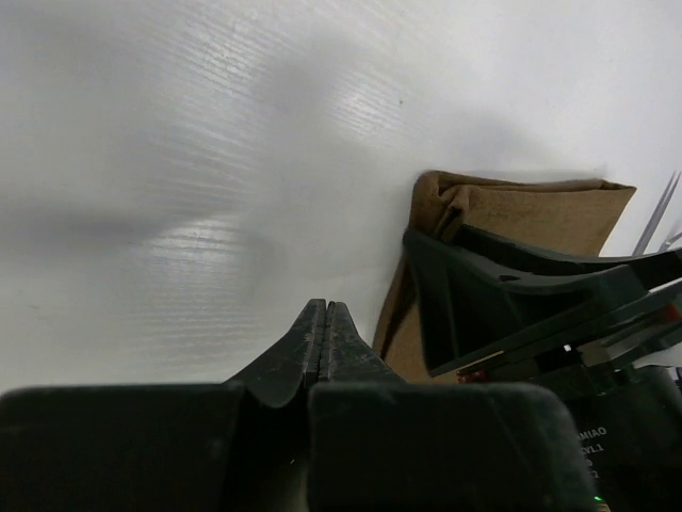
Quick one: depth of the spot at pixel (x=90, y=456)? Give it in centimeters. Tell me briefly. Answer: The range from the camera to the spot at pixel (x=90, y=456) is 3.1 cm.
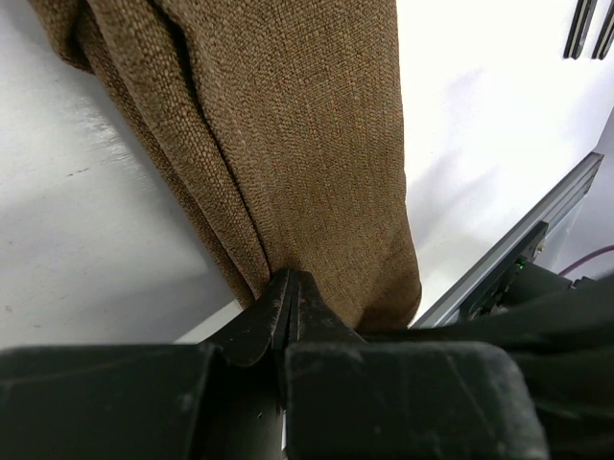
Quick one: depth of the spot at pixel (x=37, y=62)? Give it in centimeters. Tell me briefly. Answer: The range from the camera to the spot at pixel (x=37, y=62) is 7.6 cm.
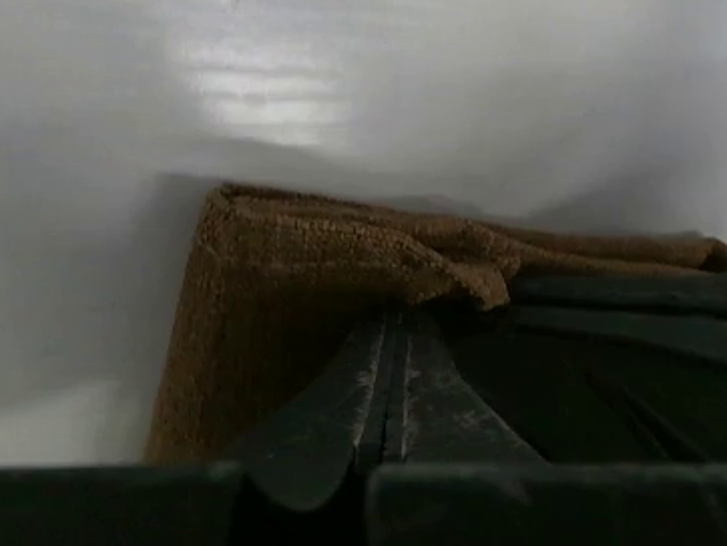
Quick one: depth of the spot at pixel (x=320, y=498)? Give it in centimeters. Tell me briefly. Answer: The range from the camera to the spot at pixel (x=320, y=498) is 6.5 cm.
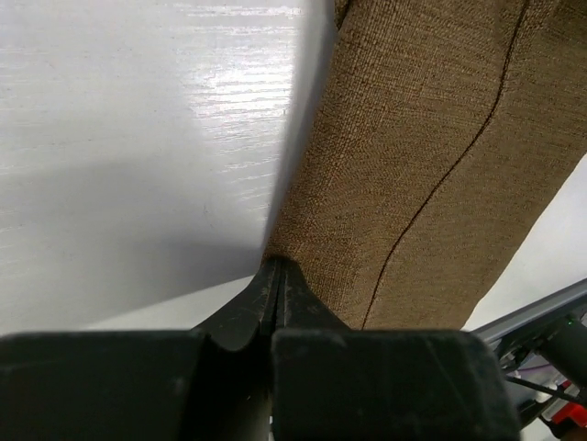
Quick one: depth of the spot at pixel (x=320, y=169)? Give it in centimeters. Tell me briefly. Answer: The range from the camera to the spot at pixel (x=320, y=169) is 12.8 cm.
